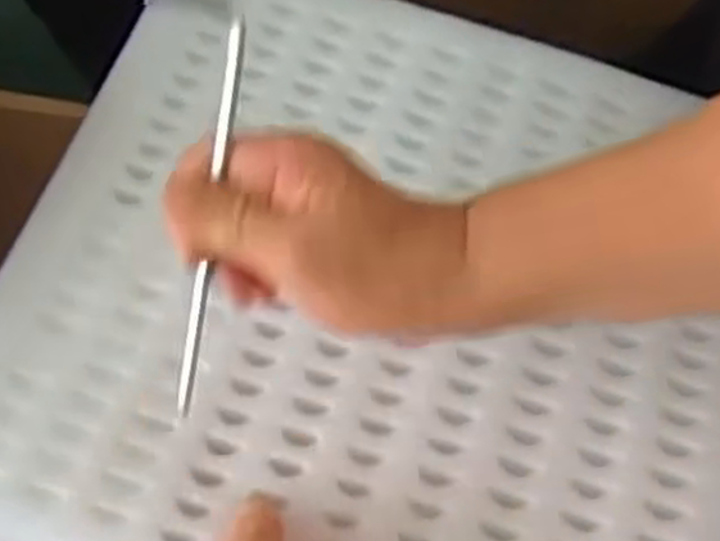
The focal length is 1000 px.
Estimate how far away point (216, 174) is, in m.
0.360
